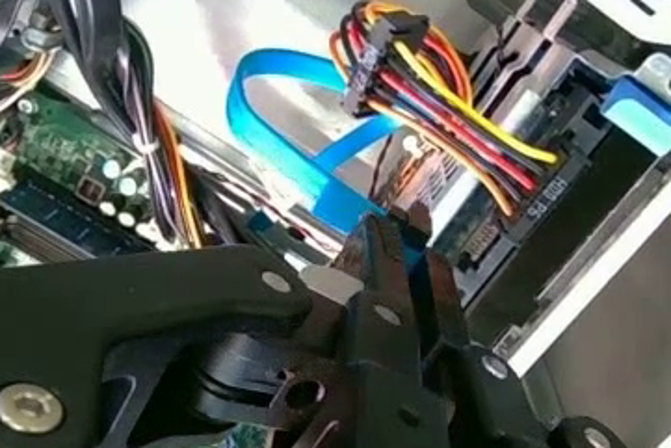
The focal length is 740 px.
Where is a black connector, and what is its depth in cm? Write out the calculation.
Pixel: (394, 28)
Endpoints: (344, 107), (413, 15)
Size in pixels = sqrt((413 - 344)^2 + (107 - 15)^2) = 115 px
Real size ≈ 2.5 cm
Distance = focal length * real size / size in pixels = 740 * 2.5 / 115 = 16.1 cm
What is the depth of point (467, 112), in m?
0.160
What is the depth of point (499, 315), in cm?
18.6
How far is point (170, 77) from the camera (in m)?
0.317
